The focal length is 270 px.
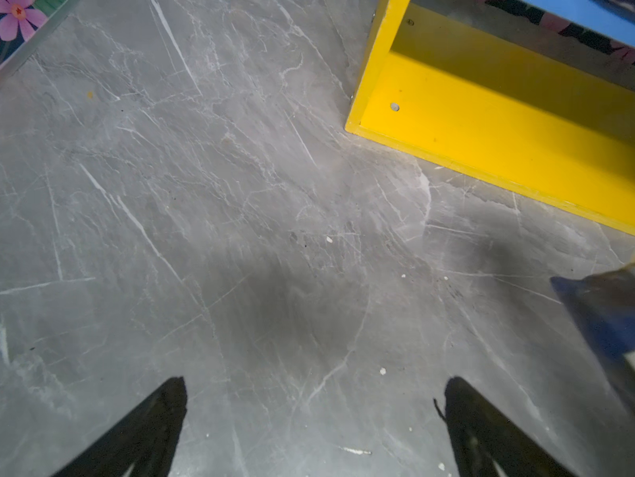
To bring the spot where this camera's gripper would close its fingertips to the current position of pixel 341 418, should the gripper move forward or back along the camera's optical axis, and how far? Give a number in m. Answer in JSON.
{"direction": "forward", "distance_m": 0.092}

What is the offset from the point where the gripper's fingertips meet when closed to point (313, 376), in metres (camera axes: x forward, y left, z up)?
(0.098, 0.002, -0.042)

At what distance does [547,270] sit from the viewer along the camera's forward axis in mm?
253

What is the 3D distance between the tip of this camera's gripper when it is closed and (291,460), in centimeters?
11.8

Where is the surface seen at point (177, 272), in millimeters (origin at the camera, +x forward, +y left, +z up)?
(200, 105, -24)

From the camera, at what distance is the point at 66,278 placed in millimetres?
186

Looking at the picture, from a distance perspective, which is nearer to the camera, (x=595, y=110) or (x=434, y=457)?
(x=434, y=457)

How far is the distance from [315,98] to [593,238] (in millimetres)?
318

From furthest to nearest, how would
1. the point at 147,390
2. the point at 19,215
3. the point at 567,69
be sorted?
the point at 567,69 → the point at 19,215 → the point at 147,390

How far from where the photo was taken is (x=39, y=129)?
0.713 feet

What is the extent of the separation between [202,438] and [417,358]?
6.29 inches

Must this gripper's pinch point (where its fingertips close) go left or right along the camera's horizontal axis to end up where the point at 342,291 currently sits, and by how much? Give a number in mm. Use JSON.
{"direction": "right", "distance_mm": 20}

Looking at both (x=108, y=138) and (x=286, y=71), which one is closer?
(x=108, y=138)

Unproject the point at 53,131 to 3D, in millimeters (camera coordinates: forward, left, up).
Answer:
(219, 217, 82)

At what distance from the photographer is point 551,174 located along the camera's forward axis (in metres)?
0.279

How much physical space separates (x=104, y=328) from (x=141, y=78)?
209mm

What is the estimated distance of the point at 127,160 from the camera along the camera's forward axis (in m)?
0.221

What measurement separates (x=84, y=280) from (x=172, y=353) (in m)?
0.080

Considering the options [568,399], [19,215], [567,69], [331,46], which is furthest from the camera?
[567,69]

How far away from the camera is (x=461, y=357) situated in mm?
212

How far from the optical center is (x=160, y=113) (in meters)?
0.240

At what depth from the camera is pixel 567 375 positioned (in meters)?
0.222

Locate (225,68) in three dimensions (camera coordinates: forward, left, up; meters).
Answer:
(0.268, 0.093, 0.159)

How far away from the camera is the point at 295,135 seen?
256 mm

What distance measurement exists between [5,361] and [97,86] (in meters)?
0.212

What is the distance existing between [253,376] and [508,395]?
0.654ft

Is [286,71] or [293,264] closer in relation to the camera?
[293,264]
